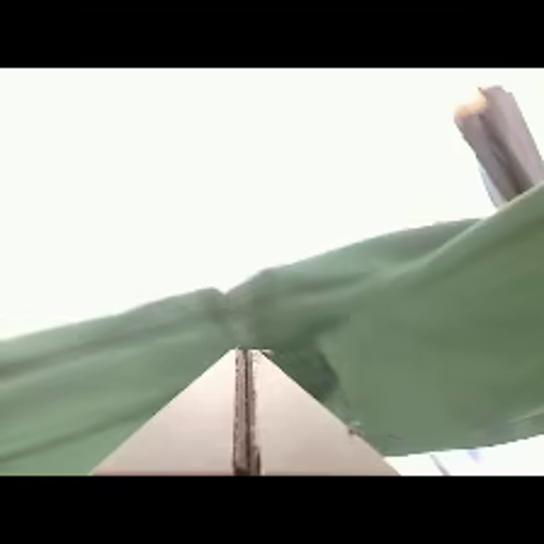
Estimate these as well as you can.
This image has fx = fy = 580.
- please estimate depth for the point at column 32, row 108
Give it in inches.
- 14.9 inches
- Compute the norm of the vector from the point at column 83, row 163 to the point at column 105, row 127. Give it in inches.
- 1.4 inches
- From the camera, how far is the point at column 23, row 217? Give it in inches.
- 14.1 inches
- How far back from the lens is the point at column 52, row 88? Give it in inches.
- 15.3 inches
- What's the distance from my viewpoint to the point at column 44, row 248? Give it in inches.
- 14.3 inches
